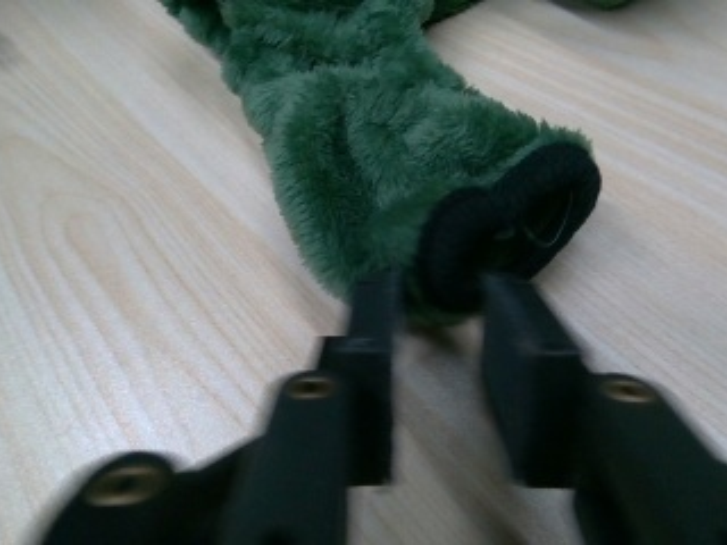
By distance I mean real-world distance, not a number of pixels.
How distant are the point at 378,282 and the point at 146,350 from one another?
0.071 m

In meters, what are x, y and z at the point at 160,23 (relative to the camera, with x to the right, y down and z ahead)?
(-0.079, -0.098, 0.197)

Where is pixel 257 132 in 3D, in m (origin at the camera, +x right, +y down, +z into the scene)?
(-0.030, -0.041, 0.145)

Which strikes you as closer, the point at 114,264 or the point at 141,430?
the point at 141,430

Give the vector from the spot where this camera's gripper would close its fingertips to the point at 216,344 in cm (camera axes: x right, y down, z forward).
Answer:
(-5.1, 1.1, 1.4)

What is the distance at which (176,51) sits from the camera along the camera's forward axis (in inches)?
7.35

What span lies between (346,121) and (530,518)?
96 mm

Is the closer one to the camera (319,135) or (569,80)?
(319,135)

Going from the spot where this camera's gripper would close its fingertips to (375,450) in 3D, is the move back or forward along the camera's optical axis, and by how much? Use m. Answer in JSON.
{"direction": "back", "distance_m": 0.038}

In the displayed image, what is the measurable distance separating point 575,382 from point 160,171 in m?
0.138

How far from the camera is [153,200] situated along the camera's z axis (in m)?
0.152

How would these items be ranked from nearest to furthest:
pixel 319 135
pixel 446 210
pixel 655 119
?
pixel 446 210, pixel 319 135, pixel 655 119

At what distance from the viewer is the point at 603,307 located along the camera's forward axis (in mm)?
114

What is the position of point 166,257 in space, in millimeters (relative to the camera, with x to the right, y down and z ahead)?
(-55, -4, 141)

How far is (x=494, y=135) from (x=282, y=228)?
0.064 metres

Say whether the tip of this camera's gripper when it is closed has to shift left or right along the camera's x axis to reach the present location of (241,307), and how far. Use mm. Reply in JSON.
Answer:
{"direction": "left", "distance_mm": 46}

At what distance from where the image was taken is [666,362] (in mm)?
106

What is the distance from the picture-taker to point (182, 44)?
0.188 meters

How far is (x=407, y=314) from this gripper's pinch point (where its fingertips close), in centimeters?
1.5

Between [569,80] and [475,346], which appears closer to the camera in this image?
[475,346]

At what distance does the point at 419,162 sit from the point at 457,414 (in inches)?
2.20

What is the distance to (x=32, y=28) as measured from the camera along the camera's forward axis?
210 mm

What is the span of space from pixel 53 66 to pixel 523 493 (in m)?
0.217

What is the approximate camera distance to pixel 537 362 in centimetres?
6.7

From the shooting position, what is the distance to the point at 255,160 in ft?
0.503

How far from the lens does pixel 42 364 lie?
0.131 m

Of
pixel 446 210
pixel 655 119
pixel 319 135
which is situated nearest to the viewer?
pixel 446 210
